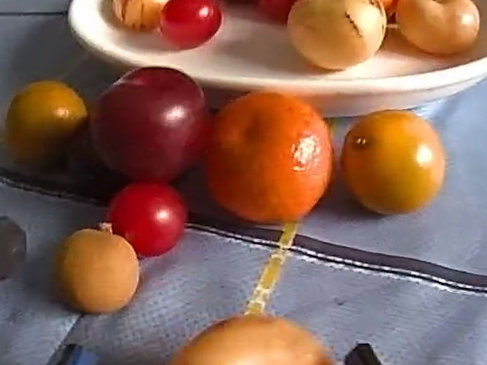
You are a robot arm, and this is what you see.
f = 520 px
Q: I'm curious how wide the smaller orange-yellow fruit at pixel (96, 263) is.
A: Roughly 1.1in.
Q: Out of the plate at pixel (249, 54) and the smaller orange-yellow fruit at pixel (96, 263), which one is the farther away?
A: The plate.
